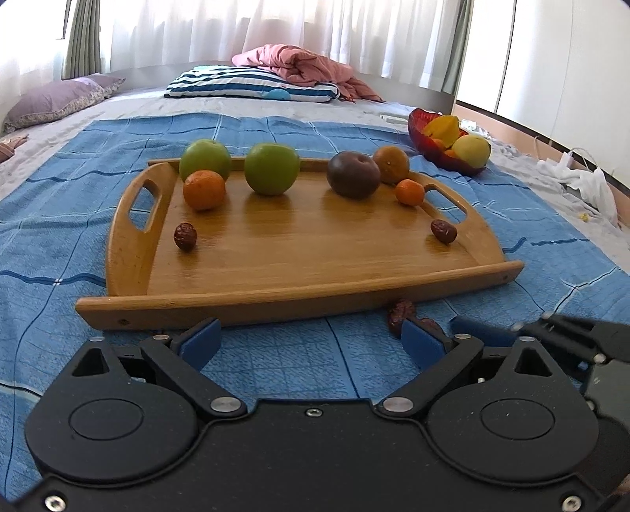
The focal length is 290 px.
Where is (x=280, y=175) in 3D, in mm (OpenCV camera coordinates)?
(-34, -74, 295)

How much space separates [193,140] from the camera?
17.75 inches

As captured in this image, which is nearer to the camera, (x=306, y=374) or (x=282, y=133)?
(x=306, y=374)

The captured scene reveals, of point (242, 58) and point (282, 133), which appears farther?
point (242, 58)

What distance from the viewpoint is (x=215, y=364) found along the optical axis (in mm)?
151

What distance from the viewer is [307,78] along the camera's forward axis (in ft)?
3.403

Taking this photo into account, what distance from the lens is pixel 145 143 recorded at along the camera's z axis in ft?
1.290

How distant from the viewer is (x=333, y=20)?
51.43 inches

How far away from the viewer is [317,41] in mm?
1390

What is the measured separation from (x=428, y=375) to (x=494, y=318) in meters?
0.189

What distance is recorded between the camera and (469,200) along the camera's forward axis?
406 mm

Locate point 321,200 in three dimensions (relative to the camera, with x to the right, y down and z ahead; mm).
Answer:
(9, -53, 323)

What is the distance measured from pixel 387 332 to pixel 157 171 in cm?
28.4

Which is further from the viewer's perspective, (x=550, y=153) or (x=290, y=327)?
(x=550, y=153)

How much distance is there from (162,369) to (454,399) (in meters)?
0.078

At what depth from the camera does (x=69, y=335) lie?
136mm

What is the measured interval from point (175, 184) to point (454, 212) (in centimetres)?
34.1
